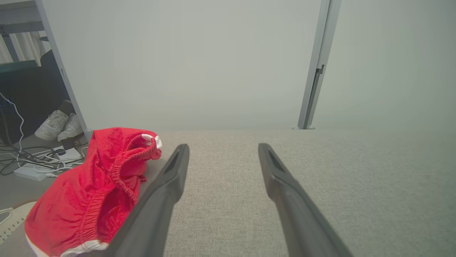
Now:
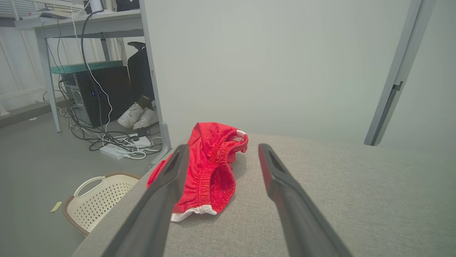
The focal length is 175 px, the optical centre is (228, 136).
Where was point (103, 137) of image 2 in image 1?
[18, 157]
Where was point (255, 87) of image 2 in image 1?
[187, 81]
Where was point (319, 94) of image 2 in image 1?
[251, 83]
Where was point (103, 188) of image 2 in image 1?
[14, 222]
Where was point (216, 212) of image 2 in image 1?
[109, 245]
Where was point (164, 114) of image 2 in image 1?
[87, 119]
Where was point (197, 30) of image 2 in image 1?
[109, 18]
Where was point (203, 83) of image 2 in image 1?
[127, 80]
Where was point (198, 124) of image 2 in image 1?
[94, 132]
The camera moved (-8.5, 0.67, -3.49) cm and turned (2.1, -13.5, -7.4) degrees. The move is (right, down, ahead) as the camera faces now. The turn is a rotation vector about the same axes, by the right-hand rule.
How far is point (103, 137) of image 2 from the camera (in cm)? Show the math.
Same point in image 1: (18, 157)
Lens distortion: too large to triangulate
Depth ≈ 128.0 cm
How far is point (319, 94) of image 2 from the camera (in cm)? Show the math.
Same point in image 1: (251, 83)
Lens distortion: small
With the camera's turn undone = (251, 83) rotated by (-2.1, 13.5, 7.4) degrees = (301, 93)
Disparity in x = 301 − 319 = -18 px
Pixels from centre = 301 − 228 = 73 px
Depth = (focal length × move right − pixels from centre × move ahead) ÷ disparity = (175 × (-8.5) − 73 × (-3.49)) ÷ (-18) = (-1487.5 − (-254.77)) ÷ (-18) = -1232.73 ÷ (-18) = 68.5 cm
